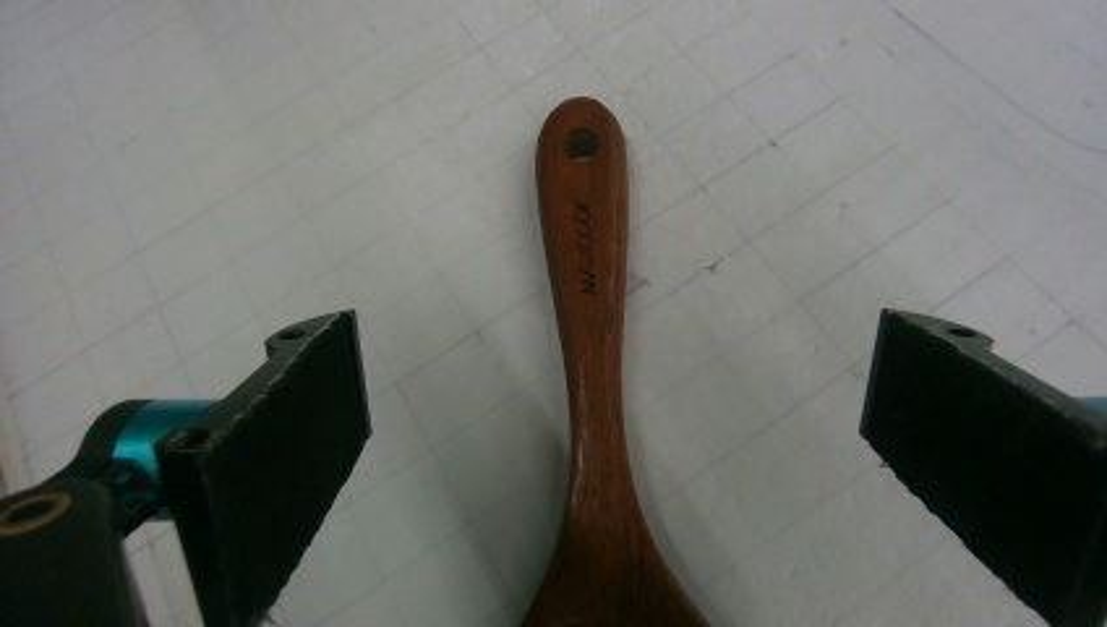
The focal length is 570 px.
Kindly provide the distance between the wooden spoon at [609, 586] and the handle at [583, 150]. The distance of the wooden spoon at [609, 586] from the handle at [583, 150] is about 4.1 inches.
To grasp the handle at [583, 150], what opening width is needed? The true width of the handle at [583, 150] is 0.7 inches.
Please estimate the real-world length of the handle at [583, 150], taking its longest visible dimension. The maximum extent of the handle at [583, 150] is roughly 3.7 inches.
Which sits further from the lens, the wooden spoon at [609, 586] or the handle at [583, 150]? Of the handle at [583, 150] and the wooden spoon at [609, 586], the one farther from the camera is the handle.
